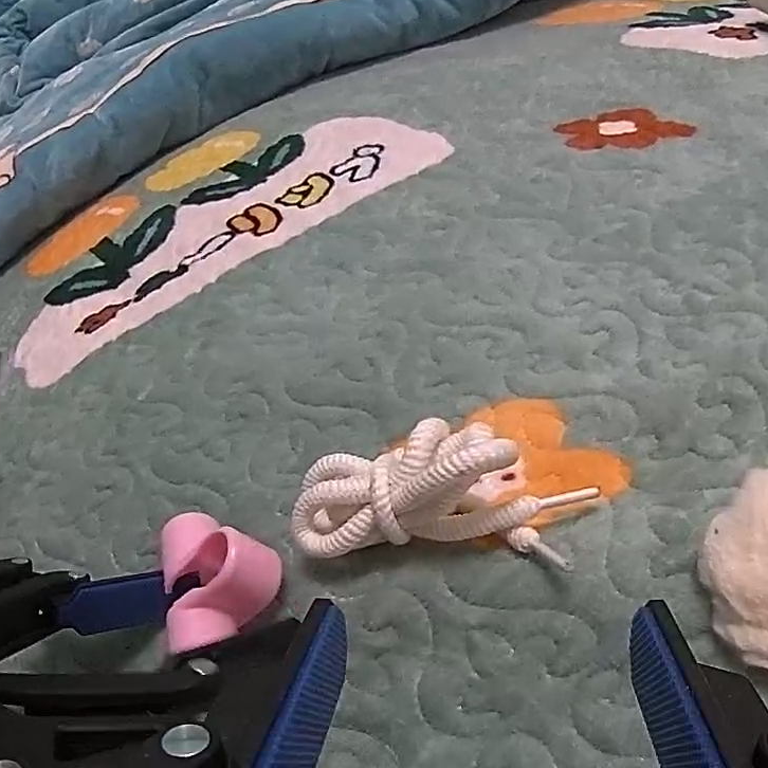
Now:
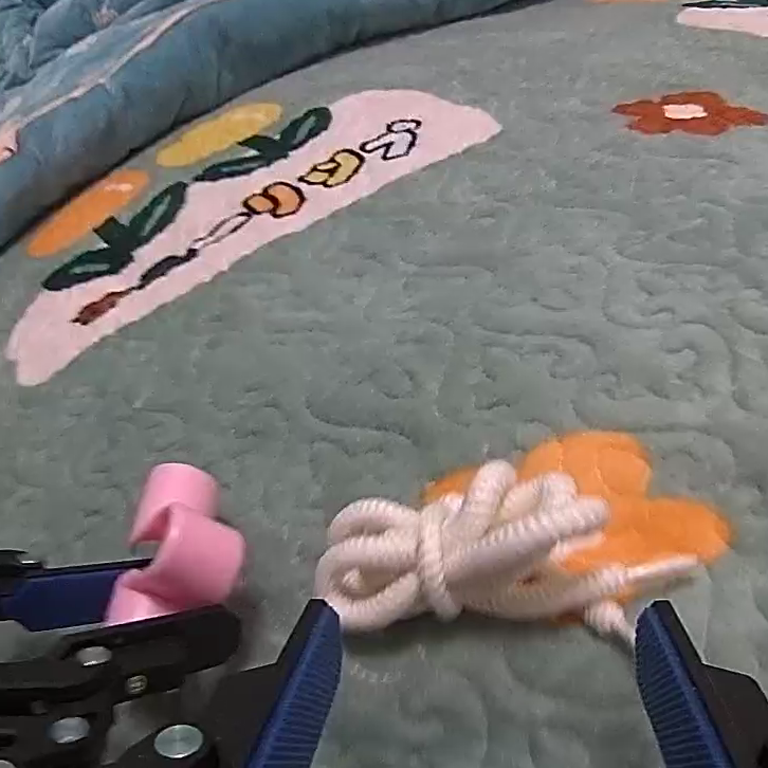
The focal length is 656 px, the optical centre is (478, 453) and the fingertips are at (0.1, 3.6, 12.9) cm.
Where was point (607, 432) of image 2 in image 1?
[531, 399]
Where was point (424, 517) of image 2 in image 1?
[376, 464]
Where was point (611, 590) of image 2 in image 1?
[528, 517]
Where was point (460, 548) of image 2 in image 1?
[403, 483]
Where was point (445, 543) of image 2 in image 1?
[392, 480]
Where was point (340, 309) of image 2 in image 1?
[312, 312]
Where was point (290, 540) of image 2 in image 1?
[273, 499]
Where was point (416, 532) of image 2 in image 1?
[369, 475]
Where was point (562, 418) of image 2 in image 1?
[495, 390]
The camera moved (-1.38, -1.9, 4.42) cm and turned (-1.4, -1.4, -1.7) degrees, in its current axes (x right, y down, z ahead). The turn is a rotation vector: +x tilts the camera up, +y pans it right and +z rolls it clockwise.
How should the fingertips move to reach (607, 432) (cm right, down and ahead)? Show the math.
In image 1: (531, 399)
Lens distortion: small
Corrected for the turn = (531, 399) rotated by (1.4, 1.4, 1.7) degrees = (549, 385)
Shift in x = 549 − 607 = -58 px
Pixels from centre = 549 − 478 = 71 px
Depth = (focal length × move right − pixels from centre × move ahead) ÷ shift = (656 × (-1.38) − 71 × 4.42) ÷ (-58) = (-905.28 − 313.82) ÷ (-58) = -1219.1 ÷ (-58) = 21.0 cm
Right of the camera = (x − centre x) × depth ÷ focal length = (607 − 478) × 21.0 ÷ 656 = 4.1 cm
Down from the camera = (y − centre y) × depth ÷ focal length = (432 − 453) × 21.0 ÷ 656 = -0.7 cm
From the fingertips = (right, down, depth) − fingertips = (4.1, -0.7, 21.0) − (0.1, 3.6, 12.9) = (4.0, -4.3, 8.1) cm
Between the fingers? no
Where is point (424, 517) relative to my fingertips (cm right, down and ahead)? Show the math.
In image 1: (376, 464)
Lens distortion: small
Corrected for the turn = (376, 464) rotated by (1.4, 1.4, 1.7) degrees = (392, 445)
Shift in y = 445 − 517 = -72 px
Pixels from centre = 445 − 453 = -8 px
Depth = (focal length × move down − pixels from centre × move ahead) ÷ shift = (656 × (-1.9) − (-8) × 4.42) ÷ (-72) = (-1246.4 − (-35.36)) ÷ (-72) = -1211.04 ÷ (-72) = 16.8 cm
Right of the camera = (x − centre x) × depth ÷ focal length = (424 − 478) × 16.8 ÷ 656 = -1.4 cm
Down from the camera = (y − centre y) × depth ÷ focal length = (517 − 453) × 16.8 ÷ 656 = 1.6 cm
From the fingertips = (right, down, depth) − fingertips = (-1.4, 1.6, 16.8) − (0.1, 3.6, 12.9) = (-1.5, -2.0, 3.9) cm
Between the fingers? no
